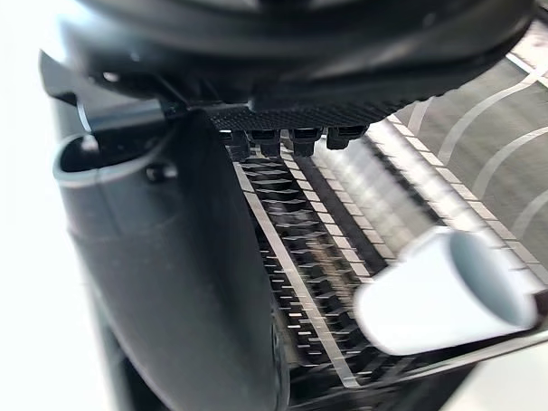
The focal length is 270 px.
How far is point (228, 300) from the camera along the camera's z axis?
6.3cm

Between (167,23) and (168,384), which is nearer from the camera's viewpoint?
(167,23)

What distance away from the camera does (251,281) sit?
7.0 cm

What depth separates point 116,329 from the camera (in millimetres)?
59

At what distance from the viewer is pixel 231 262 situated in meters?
0.06

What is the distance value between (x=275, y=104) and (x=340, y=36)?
0.76 inches

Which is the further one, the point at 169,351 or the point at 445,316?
the point at 445,316

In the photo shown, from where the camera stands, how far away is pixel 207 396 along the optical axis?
0.224 feet

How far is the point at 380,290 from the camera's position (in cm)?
24.6

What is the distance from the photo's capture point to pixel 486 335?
7.13 inches

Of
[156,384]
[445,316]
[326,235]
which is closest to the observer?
[156,384]

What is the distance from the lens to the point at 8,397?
21.2 centimetres

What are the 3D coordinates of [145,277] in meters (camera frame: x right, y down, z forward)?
(-0.025, 0.014, 0.053)

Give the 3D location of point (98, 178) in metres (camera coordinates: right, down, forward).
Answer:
(-0.029, -0.004, 0.046)

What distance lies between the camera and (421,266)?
0.21 metres

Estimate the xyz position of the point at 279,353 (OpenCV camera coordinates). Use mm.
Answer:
(2, 47, 86)

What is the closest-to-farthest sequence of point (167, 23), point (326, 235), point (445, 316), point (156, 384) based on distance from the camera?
point (167, 23) < point (156, 384) < point (445, 316) < point (326, 235)

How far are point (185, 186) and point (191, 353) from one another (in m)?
0.04

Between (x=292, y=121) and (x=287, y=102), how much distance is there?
0.02m

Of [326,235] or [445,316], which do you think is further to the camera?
[326,235]

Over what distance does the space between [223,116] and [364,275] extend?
0.33 metres

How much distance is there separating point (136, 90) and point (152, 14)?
1.4 cm

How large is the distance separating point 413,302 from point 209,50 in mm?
231
